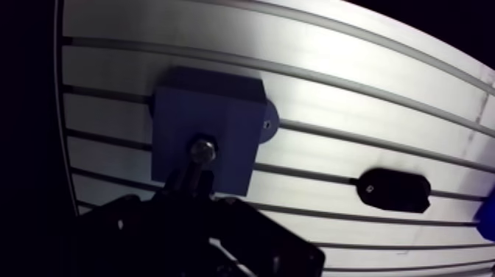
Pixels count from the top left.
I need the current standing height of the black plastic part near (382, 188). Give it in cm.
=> Roughly 3.9cm
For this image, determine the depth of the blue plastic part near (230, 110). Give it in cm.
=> Roughly 18.3cm
